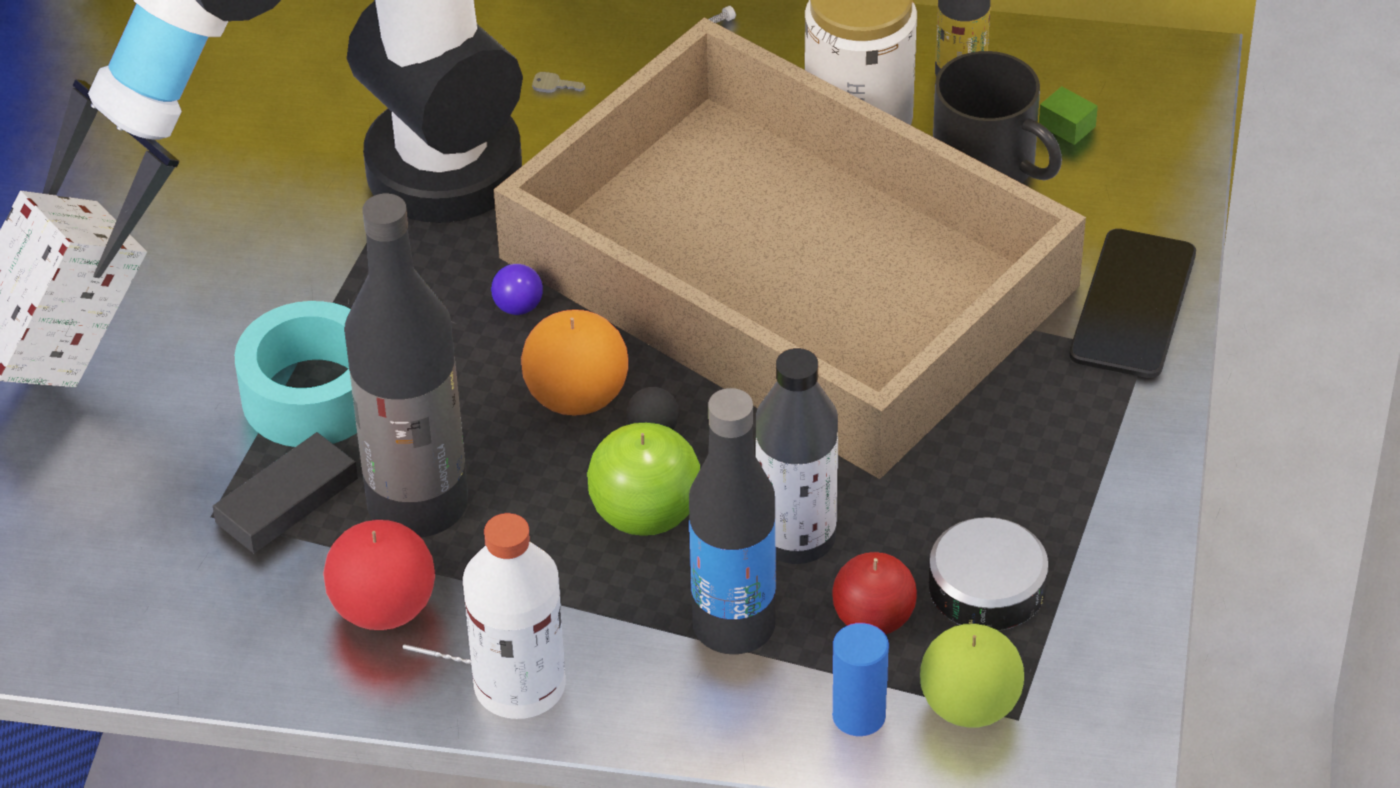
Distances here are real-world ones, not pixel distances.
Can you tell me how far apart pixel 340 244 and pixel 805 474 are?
50.8 cm

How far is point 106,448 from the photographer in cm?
266.4

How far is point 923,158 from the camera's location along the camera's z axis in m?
2.78

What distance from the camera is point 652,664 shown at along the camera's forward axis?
2512 millimetres

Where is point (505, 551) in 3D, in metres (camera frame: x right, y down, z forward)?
(-0.132, 0.107, 2.375)

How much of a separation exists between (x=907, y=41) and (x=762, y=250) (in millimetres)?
204

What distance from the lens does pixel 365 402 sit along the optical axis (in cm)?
250.3

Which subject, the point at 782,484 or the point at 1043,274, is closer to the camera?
the point at 782,484

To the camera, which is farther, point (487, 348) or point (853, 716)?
point (487, 348)

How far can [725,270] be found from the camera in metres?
2.78

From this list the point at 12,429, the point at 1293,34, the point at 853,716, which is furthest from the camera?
the point at 1293,34

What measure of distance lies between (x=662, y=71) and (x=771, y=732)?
0.62m

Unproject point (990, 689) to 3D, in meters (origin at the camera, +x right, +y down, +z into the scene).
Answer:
(0.201, 0.204, 2.423)

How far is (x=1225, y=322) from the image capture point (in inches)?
156.82

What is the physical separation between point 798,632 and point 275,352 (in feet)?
1.57

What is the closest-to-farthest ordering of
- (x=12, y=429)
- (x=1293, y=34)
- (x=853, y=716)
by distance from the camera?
(x=853, y=716) < (x=12, y=429) < (x=1293, y=34)

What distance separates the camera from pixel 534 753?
96.81 inches

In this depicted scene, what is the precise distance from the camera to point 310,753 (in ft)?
8.17

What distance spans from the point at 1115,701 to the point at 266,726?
0.60 metres

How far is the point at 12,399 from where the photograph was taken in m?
2.70

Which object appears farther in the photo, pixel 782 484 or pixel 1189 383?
pixel 1189 383

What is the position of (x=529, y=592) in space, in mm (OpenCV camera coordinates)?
(-116, 135, 2395)

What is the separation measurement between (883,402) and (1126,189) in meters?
0.38
